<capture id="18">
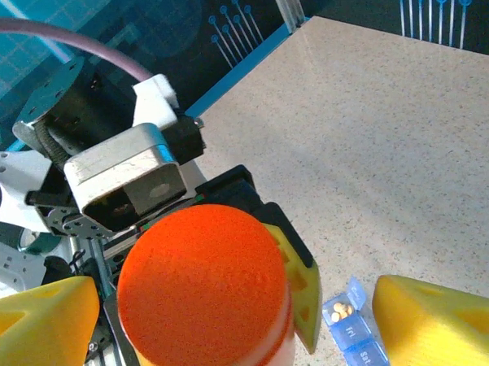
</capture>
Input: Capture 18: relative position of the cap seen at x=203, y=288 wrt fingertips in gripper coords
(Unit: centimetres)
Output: left 0.8; up 1.0; back 0.8
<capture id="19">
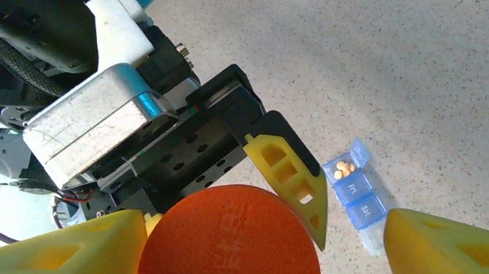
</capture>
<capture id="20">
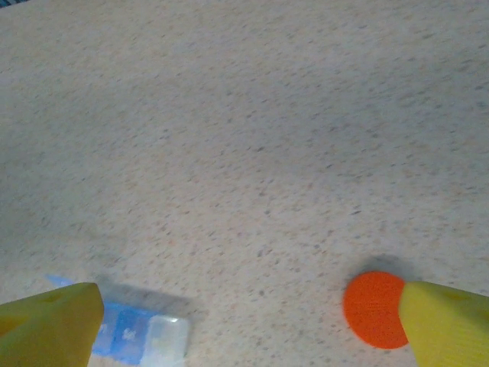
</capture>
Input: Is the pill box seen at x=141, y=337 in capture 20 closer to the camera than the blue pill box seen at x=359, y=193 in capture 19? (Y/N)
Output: Y.
